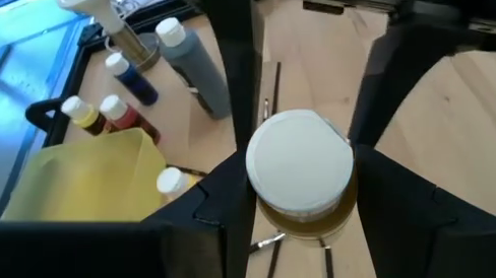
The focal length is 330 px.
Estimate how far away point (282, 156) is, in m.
0.085
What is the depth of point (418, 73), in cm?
13.5
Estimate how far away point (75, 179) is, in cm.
49.7
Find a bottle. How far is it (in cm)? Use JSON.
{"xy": [183, 51], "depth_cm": 38.6}
